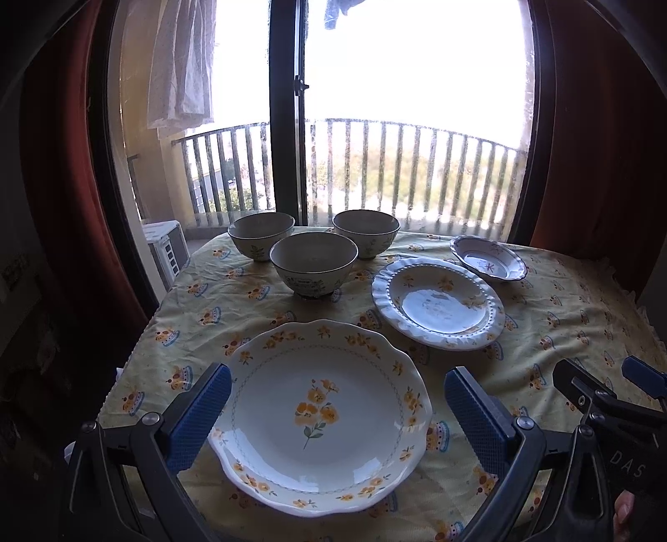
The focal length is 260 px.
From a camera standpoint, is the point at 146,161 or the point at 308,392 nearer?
the point at 308,392

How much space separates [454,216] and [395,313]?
23.28 inches

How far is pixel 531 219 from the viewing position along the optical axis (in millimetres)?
639

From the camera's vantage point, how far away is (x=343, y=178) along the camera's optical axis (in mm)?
712

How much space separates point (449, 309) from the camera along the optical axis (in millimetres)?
360

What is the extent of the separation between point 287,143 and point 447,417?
2.225 feet

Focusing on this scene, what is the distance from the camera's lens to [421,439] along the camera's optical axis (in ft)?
0.608

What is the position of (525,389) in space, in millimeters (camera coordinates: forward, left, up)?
(245, -243, -126)

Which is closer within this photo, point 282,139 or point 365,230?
point 365,230

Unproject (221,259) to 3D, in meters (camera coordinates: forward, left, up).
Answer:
(0.471, 0.227, 0.064)

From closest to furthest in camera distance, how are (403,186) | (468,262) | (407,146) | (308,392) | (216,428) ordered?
(216,428)
(308,392)
(468,262)
(407,146)
(403,186)

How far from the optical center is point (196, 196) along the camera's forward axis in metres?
2.169

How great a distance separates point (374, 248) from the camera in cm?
43.6

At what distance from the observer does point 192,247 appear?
6.821 ft

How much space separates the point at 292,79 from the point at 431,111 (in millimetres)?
393

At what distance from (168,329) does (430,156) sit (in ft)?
2.529

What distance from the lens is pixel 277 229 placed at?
0.486 meters

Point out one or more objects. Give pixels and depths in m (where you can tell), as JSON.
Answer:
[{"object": "window", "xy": [409, 104]}, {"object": "flower plate", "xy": [321, 413], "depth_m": 0.239}]
